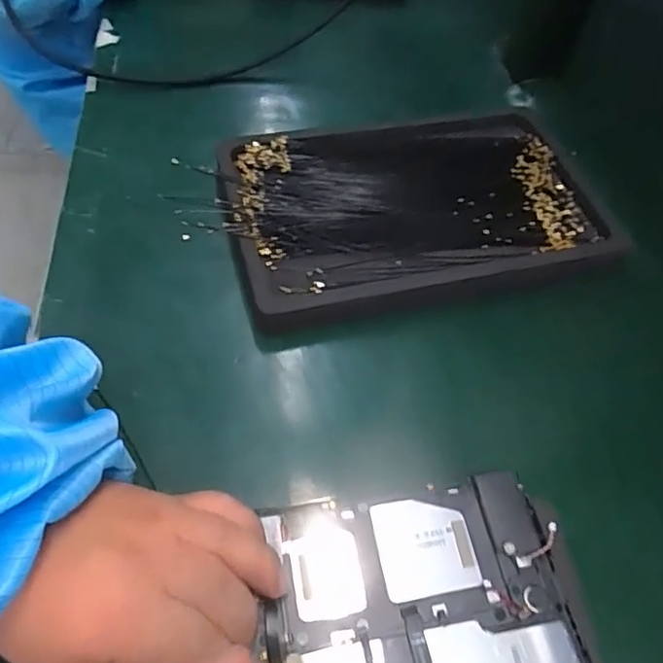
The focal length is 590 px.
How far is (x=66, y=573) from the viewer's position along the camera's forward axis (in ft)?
0.642

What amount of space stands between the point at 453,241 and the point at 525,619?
0.227 meters

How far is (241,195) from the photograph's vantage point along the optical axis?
0.379 meters

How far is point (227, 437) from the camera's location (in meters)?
0.326

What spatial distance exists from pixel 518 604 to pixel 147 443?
197 millimetres

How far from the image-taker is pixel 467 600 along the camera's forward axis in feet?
0.815

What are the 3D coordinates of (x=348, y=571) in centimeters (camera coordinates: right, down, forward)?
(0.7, 10.3, 25.2)

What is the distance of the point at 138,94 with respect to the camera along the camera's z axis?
1.515 feet

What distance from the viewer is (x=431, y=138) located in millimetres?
433

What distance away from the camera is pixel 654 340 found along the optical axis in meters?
0.506

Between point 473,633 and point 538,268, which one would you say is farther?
point 538,268

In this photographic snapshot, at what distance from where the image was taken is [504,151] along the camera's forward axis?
0.431 meters

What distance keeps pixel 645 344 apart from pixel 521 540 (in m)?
0.322

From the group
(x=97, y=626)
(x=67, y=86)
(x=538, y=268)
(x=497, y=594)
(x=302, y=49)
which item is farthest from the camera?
(x=67, y=86)

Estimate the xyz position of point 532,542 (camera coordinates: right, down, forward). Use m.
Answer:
(0.090, 0.094, 0.261)

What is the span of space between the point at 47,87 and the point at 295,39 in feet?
1.421

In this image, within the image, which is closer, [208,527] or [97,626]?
[97,626]

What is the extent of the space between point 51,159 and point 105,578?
1.451m

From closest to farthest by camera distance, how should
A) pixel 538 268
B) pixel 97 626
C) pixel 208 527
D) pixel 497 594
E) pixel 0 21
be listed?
pixel 97 626 → pixel 208 527 → pixel 497 594 → pixel 538 268 → pixel 0 21

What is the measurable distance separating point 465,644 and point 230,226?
257 millimetres

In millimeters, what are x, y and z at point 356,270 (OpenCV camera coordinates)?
(15, -37, 361)

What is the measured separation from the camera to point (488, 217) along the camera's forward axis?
39.0 cm
